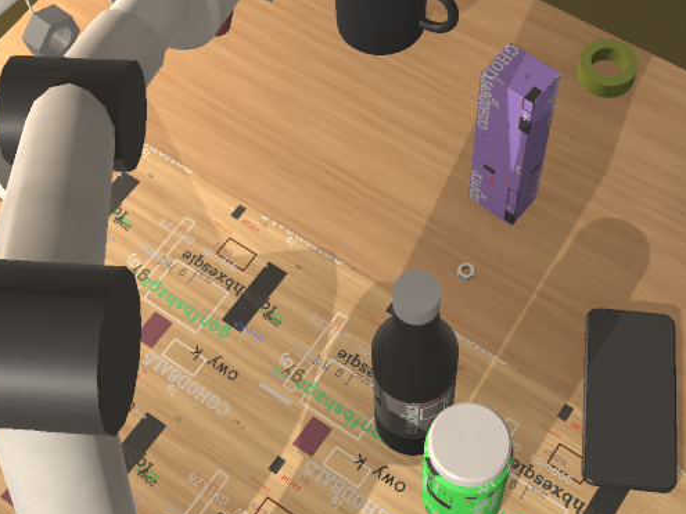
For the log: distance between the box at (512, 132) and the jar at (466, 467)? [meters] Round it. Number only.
0.26
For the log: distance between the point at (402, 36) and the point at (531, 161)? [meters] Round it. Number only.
0.21
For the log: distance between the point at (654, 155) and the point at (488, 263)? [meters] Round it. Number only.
0.18
